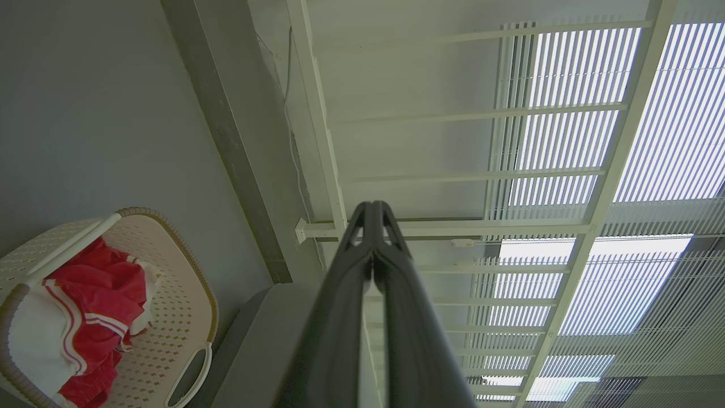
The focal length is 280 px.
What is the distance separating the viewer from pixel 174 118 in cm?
57.0

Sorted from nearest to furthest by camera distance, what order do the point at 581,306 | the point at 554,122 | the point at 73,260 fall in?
the point at 73,260, the point at 554,122, the point at 581,306

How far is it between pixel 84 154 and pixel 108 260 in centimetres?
16.5

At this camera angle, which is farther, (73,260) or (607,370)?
(607,370)

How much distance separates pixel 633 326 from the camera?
50.15 inches

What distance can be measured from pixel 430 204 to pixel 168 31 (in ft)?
3.192

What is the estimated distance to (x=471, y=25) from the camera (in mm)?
803

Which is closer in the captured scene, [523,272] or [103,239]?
[103,239]

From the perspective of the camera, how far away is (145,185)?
0.499m

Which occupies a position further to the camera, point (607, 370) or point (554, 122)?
point (607, 370)

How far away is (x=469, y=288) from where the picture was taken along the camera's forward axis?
3.820 feet

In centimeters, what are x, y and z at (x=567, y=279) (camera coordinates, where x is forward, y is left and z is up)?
(101.7, -78.1, -31.9)

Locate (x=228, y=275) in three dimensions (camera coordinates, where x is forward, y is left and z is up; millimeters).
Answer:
(726, 354, -215)

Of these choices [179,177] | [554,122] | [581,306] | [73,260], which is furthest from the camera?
[581,306]

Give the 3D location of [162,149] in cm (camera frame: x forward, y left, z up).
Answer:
(54.0, 39.9, 9.2)

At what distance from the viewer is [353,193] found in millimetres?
1149

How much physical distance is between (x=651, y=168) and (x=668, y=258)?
435 mm

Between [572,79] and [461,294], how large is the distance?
0.890 metres

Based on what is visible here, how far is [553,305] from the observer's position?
3.643 ft

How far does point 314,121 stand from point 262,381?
2.050 feet

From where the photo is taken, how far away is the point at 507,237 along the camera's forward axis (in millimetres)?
1028

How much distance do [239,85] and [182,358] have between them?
604mm

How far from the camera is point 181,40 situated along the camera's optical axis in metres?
0.573
